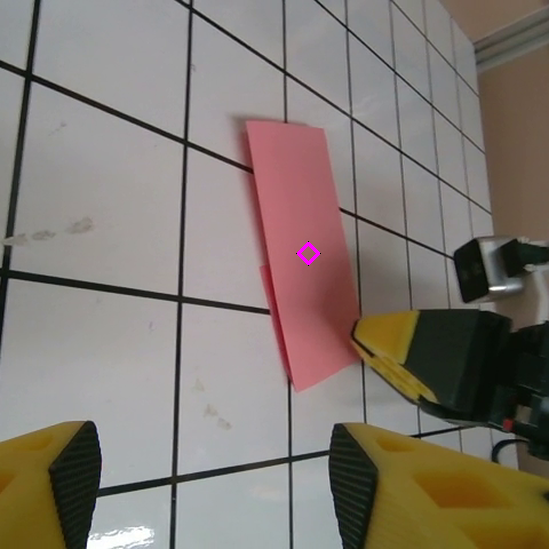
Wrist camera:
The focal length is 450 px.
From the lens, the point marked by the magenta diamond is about 353 millimeters away.
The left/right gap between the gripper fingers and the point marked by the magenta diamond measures 75 millimeters to the right.
